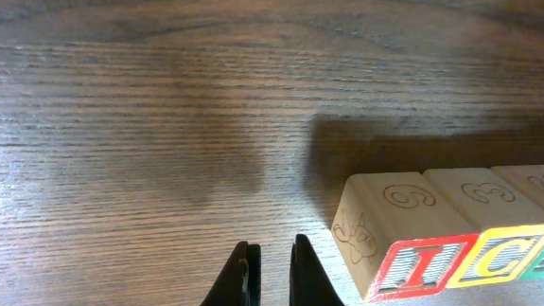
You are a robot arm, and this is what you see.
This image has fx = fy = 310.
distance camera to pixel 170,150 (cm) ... 9
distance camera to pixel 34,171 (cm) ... 8
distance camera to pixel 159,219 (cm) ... 10
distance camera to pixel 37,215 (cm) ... 9
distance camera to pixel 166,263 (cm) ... 12
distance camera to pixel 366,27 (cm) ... 8
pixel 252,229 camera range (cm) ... 12
